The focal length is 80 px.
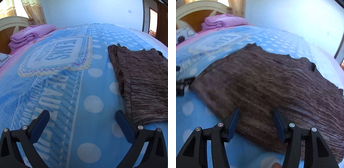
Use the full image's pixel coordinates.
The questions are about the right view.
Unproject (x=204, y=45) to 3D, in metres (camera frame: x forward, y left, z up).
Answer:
(0.281, 0.264, 0.193)

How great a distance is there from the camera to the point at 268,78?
165mm

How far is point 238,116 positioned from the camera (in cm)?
9.8

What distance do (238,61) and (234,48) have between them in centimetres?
10.1

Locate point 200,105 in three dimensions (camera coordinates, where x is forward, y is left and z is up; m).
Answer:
(0.104, 0.101, -0.035)

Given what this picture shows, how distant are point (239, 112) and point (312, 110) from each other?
0.127 m

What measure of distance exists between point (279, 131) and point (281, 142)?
0.093 ft

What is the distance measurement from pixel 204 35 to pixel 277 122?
28.47 inches

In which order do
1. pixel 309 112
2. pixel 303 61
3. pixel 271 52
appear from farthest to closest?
pixel 271 52
pixel 303 61
pixel 309 112

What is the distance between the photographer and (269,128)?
95 mm

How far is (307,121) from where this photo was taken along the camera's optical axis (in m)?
0.104

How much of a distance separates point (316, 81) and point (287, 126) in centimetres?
17.5

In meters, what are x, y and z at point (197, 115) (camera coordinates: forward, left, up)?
(0.091, 0.102, -0.049)

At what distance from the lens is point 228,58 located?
20.3cm

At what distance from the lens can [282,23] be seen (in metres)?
1.497

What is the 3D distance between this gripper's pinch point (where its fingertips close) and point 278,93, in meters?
0.048

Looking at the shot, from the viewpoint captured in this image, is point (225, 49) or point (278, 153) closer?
point (278, 153)

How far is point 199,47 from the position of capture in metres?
0.271

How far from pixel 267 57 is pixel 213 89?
176 millimetres

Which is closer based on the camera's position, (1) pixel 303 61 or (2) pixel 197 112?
(2) pixel 197 112

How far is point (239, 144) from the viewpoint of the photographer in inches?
3.10

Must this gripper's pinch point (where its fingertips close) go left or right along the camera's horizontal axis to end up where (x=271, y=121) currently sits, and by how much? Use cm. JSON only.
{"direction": "right", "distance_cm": 2.3}

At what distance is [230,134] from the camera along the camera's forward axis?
62 millimetres

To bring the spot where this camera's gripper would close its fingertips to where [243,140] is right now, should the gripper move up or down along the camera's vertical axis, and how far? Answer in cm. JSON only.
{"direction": "down", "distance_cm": 2.9}

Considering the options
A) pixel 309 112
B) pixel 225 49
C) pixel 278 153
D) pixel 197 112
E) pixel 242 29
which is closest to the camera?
pixel 278 153

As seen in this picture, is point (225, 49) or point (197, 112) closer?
point (197, 112)

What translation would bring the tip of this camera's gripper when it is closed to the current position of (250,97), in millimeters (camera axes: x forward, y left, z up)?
(3, 10, 22)
